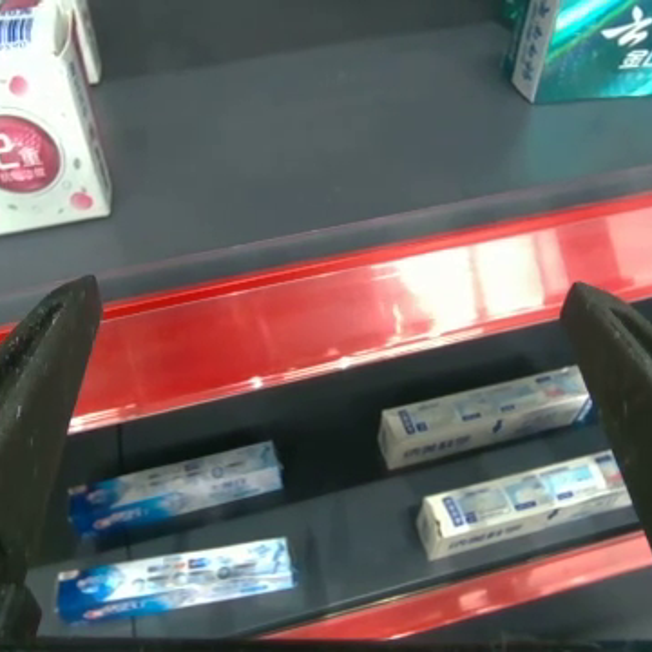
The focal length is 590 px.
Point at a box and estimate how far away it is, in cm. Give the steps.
Position in the image: (471, 419)
Edge pixels: (477, 390), (490, 445)
Size in the image = sqrt((490 - 477)^2 + (445 - 390)^2) = 57 px
Real size: about 6.1 cm
Depth = focal length * real size / size in the image = 590 * 6.1 / 57 = 63.1 cm
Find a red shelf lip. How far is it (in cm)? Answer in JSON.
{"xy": [488, 594], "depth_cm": 54.1}
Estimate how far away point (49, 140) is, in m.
0.192
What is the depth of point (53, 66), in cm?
17.7
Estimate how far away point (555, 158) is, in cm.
23.3
